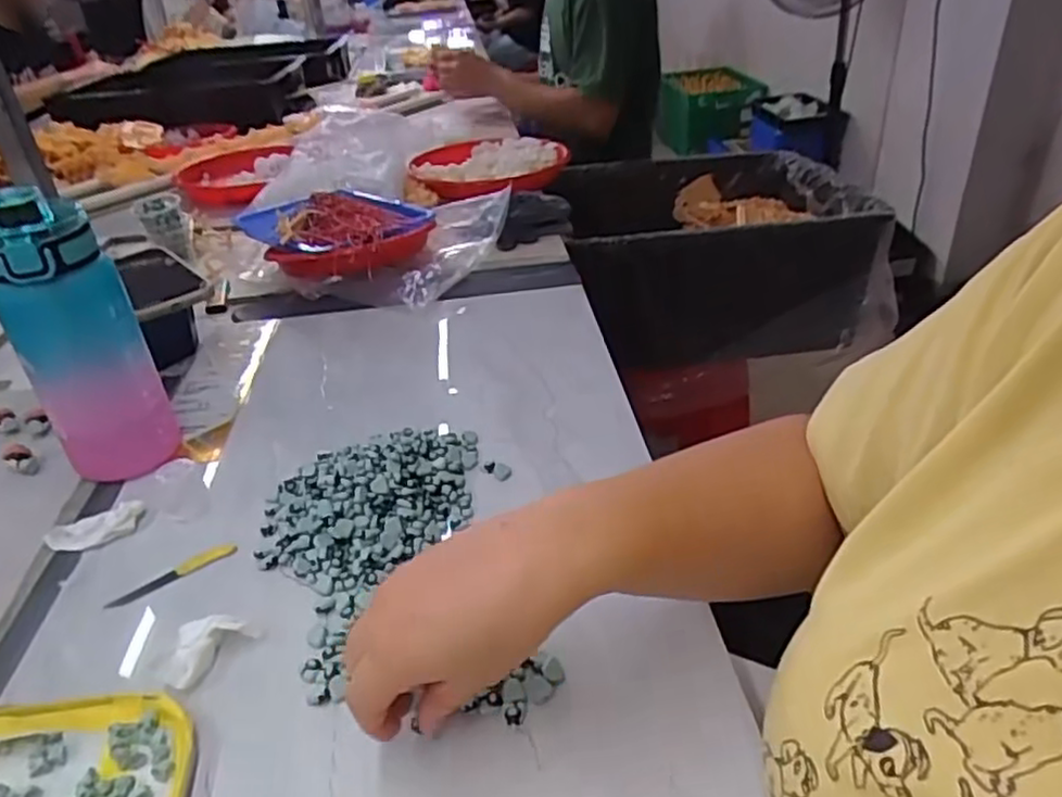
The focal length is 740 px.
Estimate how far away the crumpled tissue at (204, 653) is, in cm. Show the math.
Opposite edges: (163, 684), (243, 620)
Real size ≈ 5.7 cm
Apparent size = √((243 - 163)² + (684 - 620)²) = 102 px
Depth = focal length × real size / apparent size = 740 × 5.7 / 102 = 41.4 cm
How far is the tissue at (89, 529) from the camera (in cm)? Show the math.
Opposite edges: (46, 545), (146, 508)
Real size ≈ 7.4 cm
Apparent size = √((146 - 46)² + (545 - 508)²) = 107 px
Depth = focal length × real size / apparent size = 740 × 7.4 / 107 = 51.2 cm
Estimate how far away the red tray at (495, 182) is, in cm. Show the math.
Opposite edges: (413, 176), (570, 155)
Real size ≈ 24.8 cm
Apparent size = √((570 - 413)² + (176 - 155)²) = 158 px
Depth = focal length × real size / apparent size = 740 × 24.8 / 158 = 116.2 cm
